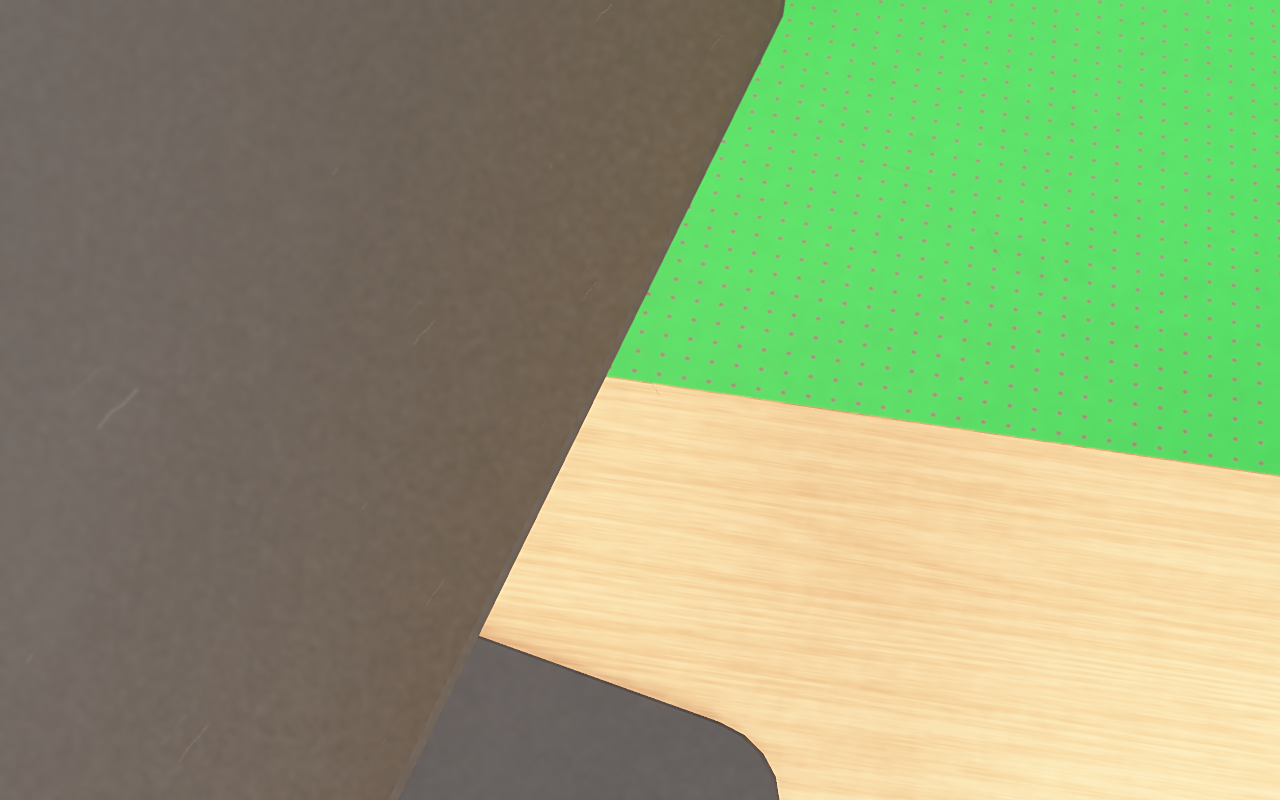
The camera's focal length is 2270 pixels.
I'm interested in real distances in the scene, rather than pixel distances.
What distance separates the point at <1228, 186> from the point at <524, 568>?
121.6 cm.
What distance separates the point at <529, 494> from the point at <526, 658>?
10.3 cm.
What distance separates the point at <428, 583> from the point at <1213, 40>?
150.9 cm.
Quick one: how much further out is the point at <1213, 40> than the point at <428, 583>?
137.6 cm.
